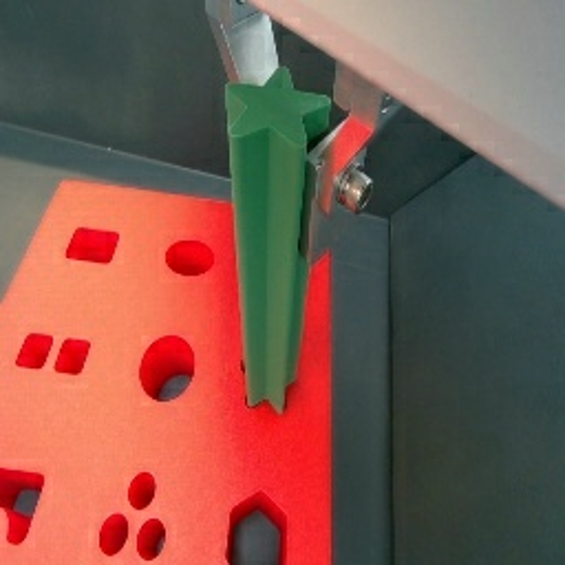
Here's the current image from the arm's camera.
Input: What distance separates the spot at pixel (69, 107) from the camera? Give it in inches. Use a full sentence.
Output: The z-distance from the camera to the spot at pixel (69, 107) is 14.4 in.
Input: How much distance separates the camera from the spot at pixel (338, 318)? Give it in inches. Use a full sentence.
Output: In camera coordinates, the spot at pixel (338, 318) has a depth of 12.3 in.
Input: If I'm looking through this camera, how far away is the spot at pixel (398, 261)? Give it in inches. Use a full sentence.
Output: The picture puts the spot at pixel (398, 261) at a depth of 13.1 in.
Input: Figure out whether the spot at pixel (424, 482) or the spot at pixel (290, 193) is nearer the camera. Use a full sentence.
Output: The spot at pixel (290, 193) and the spot at pixel (424, 482) differ in depth, and the closer of them is the spot at pixel (290, 193).
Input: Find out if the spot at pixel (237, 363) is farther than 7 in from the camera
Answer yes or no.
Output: yes
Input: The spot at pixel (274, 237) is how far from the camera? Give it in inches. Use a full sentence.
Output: The range from the camera to the spot at pixel (274, 237) is 5.3 in.
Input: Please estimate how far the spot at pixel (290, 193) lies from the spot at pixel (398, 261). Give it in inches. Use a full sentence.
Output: Measured in 3D, the distance from the spot at pixel (290, 193) to the spot at pixel (398, 261) is 9.6 in.
